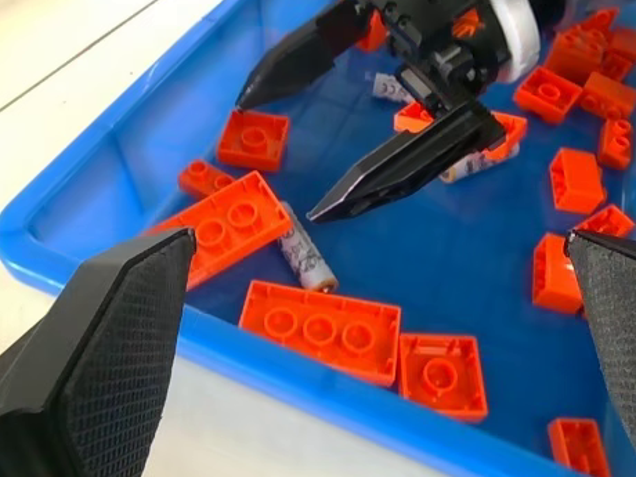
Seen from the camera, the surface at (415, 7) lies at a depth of 21.6 centimeters.
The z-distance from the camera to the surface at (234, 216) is 22.8 centimeters.
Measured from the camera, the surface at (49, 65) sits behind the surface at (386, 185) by 9.6 centimeters.
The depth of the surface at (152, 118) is 22.0 centimeters.
